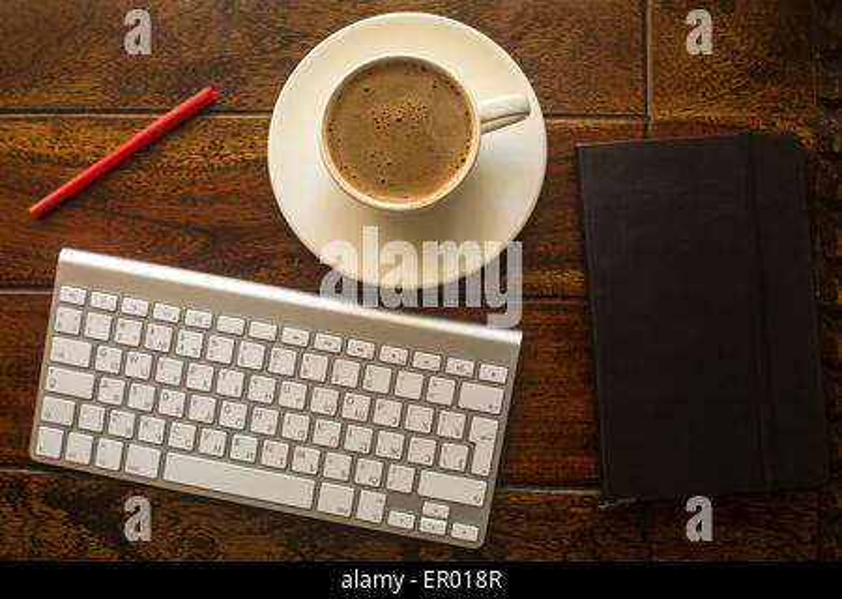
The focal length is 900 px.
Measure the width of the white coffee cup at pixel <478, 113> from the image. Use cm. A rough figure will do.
About 8 centimeters, judging by the image.

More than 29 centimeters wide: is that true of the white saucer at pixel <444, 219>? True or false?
false

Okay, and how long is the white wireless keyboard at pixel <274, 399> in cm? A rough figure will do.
28 centimeters end to end.

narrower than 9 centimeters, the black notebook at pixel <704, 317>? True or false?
false

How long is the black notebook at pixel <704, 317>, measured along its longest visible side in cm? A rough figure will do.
21 centimeters, roughly.

